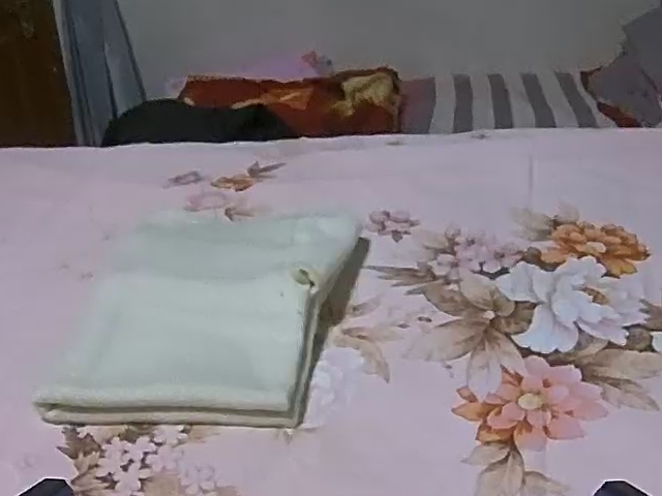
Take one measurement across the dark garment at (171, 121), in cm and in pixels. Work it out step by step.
Actual span: about 35.5 cm
Endpoints: (111, 123), (280, 118)
Span in pixels = sqrt((280 - 111)^2 + (123 - 118)^2) = 169 px
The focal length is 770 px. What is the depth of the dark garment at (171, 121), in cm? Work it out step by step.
Depth = focal length * actual span / span in pixels = 770 * 35.5 / 169 = 161.7 cm
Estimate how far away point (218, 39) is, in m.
2.256
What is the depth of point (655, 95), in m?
1.634
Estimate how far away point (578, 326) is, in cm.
44.0
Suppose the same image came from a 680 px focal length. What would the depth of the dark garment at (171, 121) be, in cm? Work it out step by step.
Depth = focal length * actual span / span in pixels = 680 * 35.5 / 169 = 142.8 cm
